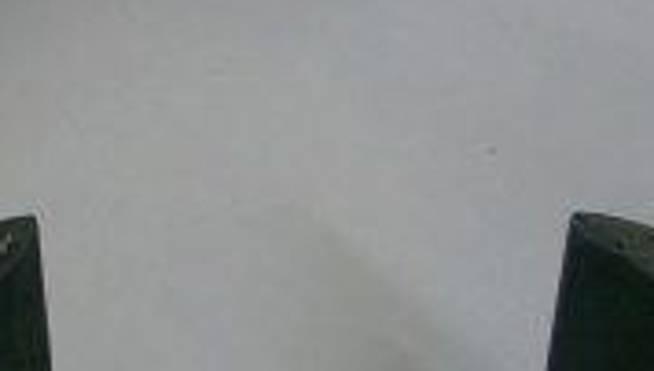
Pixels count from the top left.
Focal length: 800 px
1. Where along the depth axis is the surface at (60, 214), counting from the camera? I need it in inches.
Around 7.6 inches
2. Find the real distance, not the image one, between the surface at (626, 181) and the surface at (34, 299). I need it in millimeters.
Around 119 millimeters
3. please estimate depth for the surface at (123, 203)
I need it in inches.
Around 7.5 inches
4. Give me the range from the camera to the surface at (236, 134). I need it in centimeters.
Around 19.5 centimeters
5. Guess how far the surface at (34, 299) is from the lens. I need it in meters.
Around 0.096 meters
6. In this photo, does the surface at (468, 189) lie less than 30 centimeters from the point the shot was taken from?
Yes
